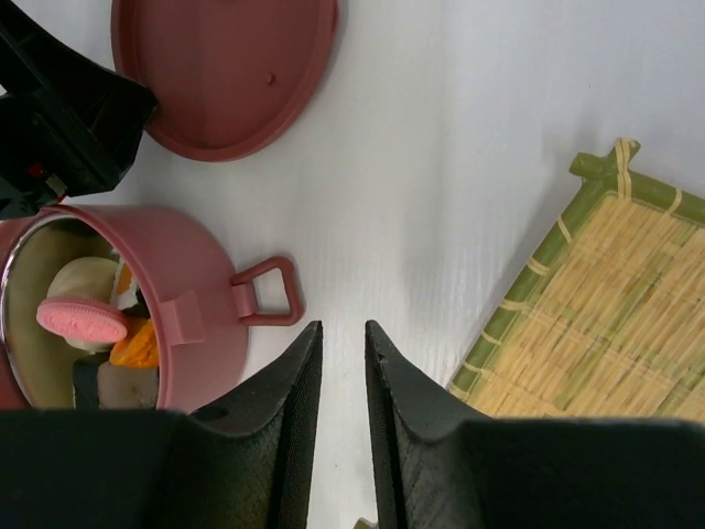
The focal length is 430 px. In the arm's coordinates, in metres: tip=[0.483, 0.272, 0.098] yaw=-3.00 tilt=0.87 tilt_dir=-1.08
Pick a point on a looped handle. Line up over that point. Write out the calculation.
Looped handle: at (243, 280)
Spot straight below the gripper: (399, 298)
Offset right in the picture: about -0.088 m
Offset up in the picture: about 0.006 m
Picture right, in the arm's axes = (cos(yaw), sin(yaw)) = (cos(-3.00), sin(-3.00)) = (-0.990, -0.141)
Picture up, in the arm's axes = (-sin(yaw), cos(yaw)) = (0.141, -0.990)
Move = offset right * picture right + offset up * picture up = -0.088 * (-0.990, -0.141) + 0.006 * (0.141, -0.990) = (0.088, 0.006) m
New position = tip + move = (0.483, 0.272) + (0.088, 0.006) = (0.571, 0.278) m
Length of the move = sqrt(0.088^2 + 0.006^2) = 0.088 m
Lined up already (within 0.02 m)? 0.088 >= 0.02, so no
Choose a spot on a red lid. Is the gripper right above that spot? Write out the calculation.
Red lid: at (234, 68)
Spot straight below the gripper: (399, 298)
Offset right in the picture: about -0.093 m
Offset up in the picture: about 0.123 m
Picture right, in the arm's axes = (cos(yaw), sin(yaw)) = (cos(-3.00), sin(-3.00)) = (-0.990, -0.141)
Picture up, in the arm's axes = (-sin(yaw), cos(yaw)) = (0.141, -0.990)
Move = offset right * picture right + offset up * picture up = -0.093 * (-0.990, -0.141) + 0.123 * (0.141, -0.990) = (0.109, -0.109) m
New position = tip + move = (0.483, 0.272) + (0.109, -0.109) = (0.592, 0.163) m
Length of the move = sqrt(0.109^2 + (-0.109)^2) = 0.154 m
Lined up (within 0.02 m)? 0.154 >= 0.02, so no
